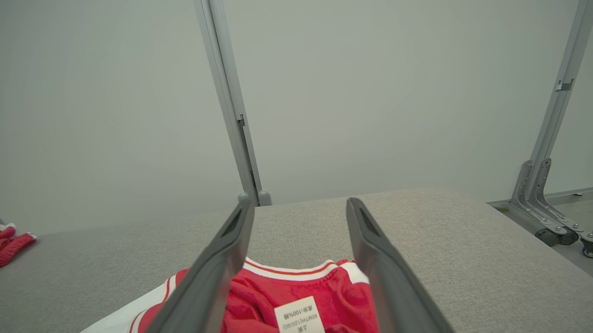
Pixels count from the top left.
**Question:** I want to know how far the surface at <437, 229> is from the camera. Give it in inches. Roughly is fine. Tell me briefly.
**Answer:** Roughly 13 inches from the viewpoint.

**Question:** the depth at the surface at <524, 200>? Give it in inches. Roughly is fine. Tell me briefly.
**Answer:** Somewhere near 32 inches.

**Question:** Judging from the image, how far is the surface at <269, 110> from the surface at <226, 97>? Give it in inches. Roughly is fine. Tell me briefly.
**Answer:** About 5 inches, straight-line.

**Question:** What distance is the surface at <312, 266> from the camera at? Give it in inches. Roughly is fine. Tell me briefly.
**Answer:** 12 inches, roughly.

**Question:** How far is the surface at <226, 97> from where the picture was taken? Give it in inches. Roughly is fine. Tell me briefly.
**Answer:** Estimated at 26 inches.

